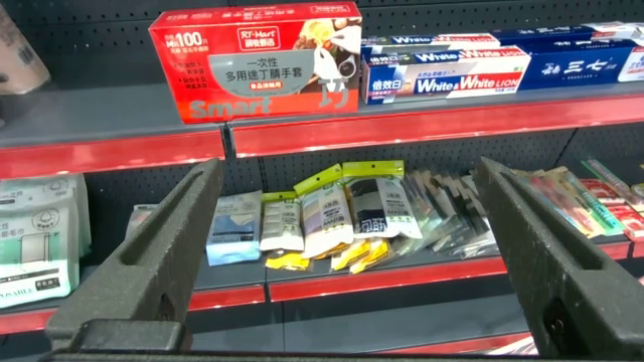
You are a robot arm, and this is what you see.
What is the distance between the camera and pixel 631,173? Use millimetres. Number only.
936
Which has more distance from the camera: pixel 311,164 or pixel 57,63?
pixel 311,164
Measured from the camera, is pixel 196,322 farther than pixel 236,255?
yes
